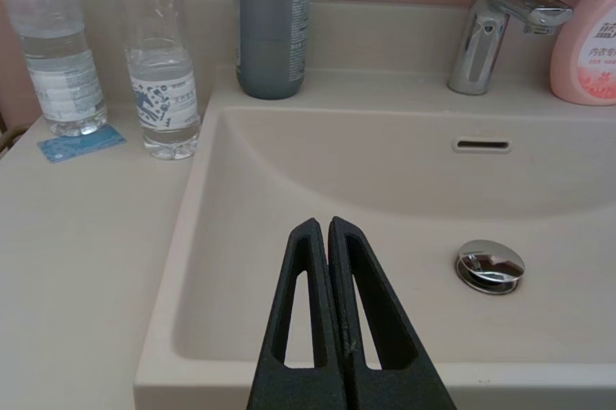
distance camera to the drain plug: 45.2 centimetres
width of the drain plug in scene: 6.4 centimetres
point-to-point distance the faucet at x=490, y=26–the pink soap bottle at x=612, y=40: 12.4 centimetres
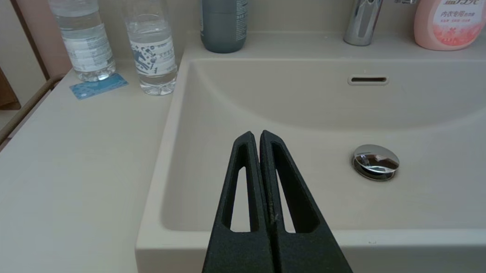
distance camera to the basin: 47.8 centimetres
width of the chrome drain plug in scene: 6.3 centimetres
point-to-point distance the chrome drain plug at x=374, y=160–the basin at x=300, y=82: 16.5 centimetres
